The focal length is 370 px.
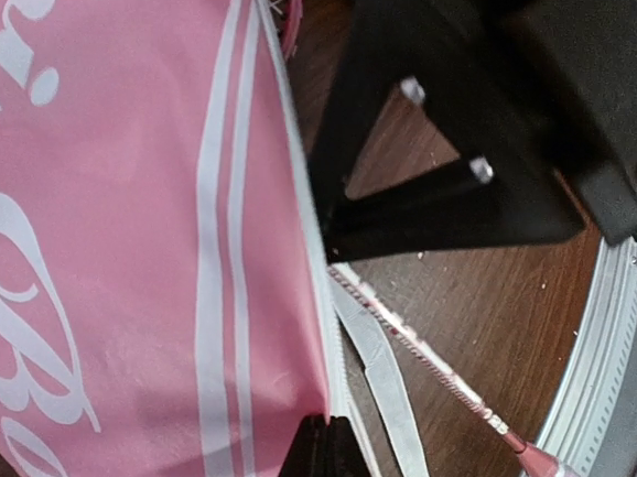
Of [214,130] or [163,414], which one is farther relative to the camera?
[214,130]

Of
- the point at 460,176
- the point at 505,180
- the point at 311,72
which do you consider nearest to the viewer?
the point at 505,180

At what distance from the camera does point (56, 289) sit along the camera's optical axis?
4.31 inches

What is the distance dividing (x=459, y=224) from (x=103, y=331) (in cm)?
12.0

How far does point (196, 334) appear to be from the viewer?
132 mm

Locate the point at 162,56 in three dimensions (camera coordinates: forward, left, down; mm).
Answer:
(133, 65, -76)

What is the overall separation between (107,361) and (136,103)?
0.10m

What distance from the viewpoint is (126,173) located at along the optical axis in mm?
125

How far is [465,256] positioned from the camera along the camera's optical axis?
0.22 metres

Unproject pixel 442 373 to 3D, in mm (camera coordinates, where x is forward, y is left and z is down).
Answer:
(201, -73, 80)

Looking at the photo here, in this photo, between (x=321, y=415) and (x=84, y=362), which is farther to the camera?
(x=84, y=362)

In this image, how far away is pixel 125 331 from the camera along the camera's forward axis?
11.7 cm

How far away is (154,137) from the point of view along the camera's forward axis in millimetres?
130

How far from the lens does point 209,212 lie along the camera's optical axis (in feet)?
0.45

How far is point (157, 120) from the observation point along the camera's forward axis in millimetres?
131

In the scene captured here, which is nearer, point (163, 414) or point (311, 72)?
point (163, 414)

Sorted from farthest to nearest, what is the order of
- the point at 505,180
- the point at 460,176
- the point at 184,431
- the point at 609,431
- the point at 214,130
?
the point at 609,431, the point at 214,130, the point at 184,431, the point at 460,176, the point at 505,180

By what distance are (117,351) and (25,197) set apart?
67 mm

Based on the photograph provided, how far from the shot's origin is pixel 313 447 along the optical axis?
75 mm

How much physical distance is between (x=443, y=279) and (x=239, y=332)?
129 mm

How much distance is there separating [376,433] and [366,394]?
24 millimetres

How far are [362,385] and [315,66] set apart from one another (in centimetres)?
17.8

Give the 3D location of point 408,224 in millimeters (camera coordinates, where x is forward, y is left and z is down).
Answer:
(95, -24, -4)
